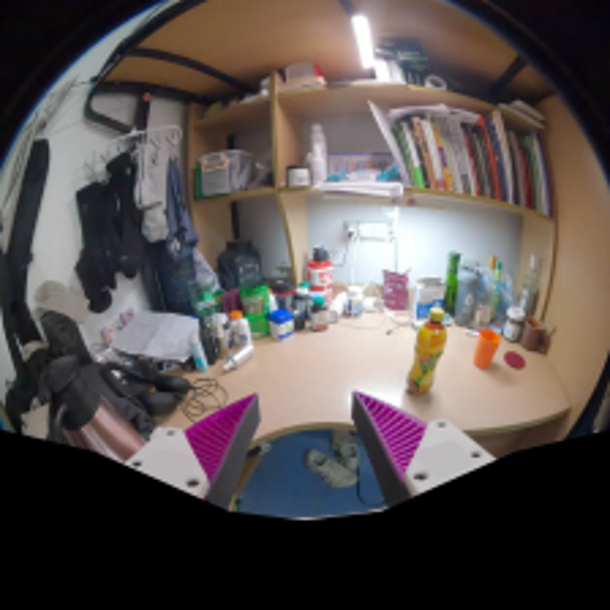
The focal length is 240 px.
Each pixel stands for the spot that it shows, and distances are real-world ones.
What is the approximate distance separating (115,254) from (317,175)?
0.648m

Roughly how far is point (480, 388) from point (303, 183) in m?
0.769

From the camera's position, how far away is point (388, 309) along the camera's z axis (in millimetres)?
932

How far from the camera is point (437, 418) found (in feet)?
1.364

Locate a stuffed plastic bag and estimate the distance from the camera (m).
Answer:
(151,333), 0.610 m

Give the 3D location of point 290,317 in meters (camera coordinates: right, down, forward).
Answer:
(-0.052, 0.043, 0.751)

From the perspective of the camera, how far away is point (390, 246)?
100.3 cm

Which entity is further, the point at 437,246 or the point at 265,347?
the point at 437,246

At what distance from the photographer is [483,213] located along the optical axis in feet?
2.595

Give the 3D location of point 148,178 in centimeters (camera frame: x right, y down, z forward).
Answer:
(-46.6, -36.9, 50.6)

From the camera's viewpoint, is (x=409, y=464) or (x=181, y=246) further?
(x=181, y=246)

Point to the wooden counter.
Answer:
[314,388]

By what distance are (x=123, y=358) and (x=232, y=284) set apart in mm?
513

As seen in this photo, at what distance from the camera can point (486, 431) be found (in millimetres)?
344

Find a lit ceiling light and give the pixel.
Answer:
(363, 42)

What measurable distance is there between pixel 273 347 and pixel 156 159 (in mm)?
717

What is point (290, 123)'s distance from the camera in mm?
676

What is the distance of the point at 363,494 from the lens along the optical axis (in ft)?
2.719

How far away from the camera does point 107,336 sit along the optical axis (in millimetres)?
561

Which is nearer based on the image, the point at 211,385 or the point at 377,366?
the point at 211,385
